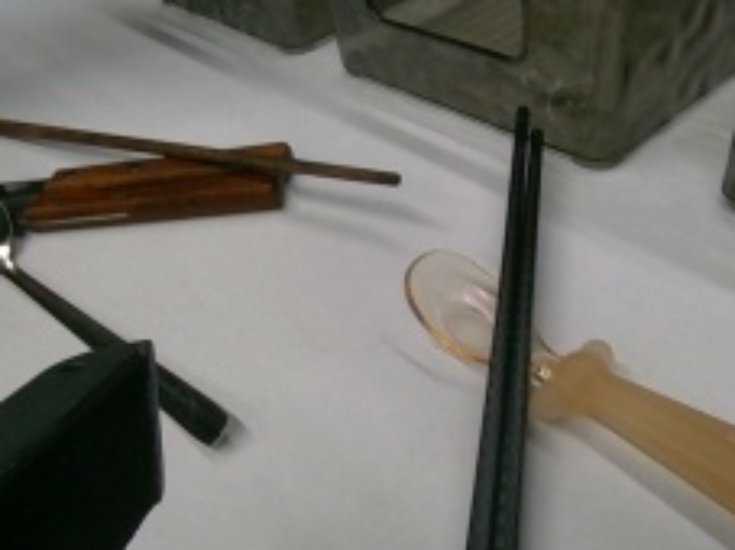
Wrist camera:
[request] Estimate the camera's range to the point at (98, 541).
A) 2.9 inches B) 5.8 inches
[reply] A)
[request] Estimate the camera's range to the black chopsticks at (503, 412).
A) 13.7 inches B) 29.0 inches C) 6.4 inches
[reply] C)
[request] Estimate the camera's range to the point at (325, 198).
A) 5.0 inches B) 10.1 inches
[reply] B)
